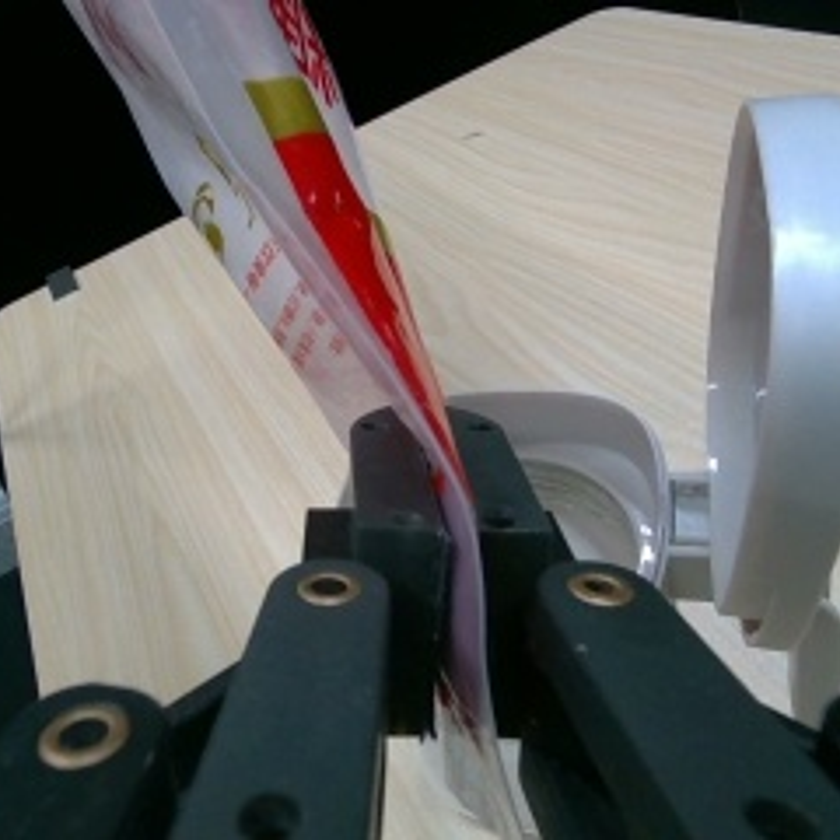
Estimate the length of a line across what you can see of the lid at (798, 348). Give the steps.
True size ≈ 8.1 cm
Endpoints: (783, 647), (811, 94)
Size in the image = √((811 − 783)² + (647 − 94)²) = 554 px
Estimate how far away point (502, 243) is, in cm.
44.0
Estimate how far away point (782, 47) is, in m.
0.512
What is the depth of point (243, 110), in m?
0.082
